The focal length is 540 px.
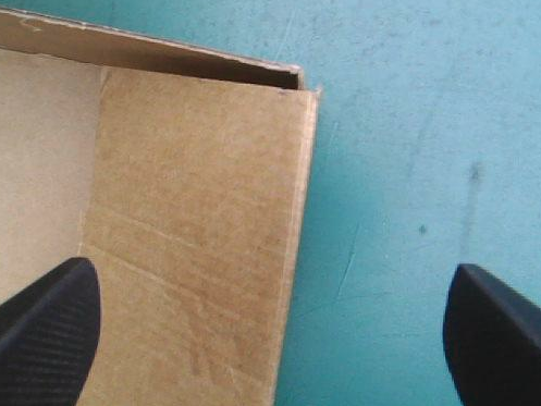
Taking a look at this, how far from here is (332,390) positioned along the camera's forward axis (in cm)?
28.4

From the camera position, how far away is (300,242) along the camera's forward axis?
27.7 centimetres

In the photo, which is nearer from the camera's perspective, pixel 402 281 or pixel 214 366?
pixel 214 366

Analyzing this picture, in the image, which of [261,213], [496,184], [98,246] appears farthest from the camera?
[496,184]

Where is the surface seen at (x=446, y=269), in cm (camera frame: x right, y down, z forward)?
(8.8, 3.3, 27.4)

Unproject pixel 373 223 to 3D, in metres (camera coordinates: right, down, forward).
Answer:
(0.052, 0.010, 0.273)

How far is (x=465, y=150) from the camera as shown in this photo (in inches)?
10.46

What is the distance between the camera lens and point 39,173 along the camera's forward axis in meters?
0.277

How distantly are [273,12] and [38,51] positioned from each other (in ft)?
0.383

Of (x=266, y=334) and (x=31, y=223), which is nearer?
(x=266, y=334)

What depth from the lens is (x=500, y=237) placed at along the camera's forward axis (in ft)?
0.887

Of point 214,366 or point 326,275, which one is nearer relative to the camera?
point 214,366

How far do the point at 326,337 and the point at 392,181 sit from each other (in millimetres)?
87

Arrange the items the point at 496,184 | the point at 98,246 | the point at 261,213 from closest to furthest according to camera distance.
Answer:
the point at 261,213
the point at 98,246
the point at 496,184

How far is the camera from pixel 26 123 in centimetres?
27.4

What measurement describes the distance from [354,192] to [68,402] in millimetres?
187

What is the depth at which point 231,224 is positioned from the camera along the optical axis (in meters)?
0.177

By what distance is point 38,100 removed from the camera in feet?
0.894

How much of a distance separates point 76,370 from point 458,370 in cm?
7.9

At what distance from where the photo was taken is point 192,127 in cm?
18.4

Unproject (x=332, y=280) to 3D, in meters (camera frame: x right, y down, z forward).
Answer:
(0.031, 0.039, 0.278)

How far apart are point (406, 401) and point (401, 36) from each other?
183 mm

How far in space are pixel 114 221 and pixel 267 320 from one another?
0.249 ft
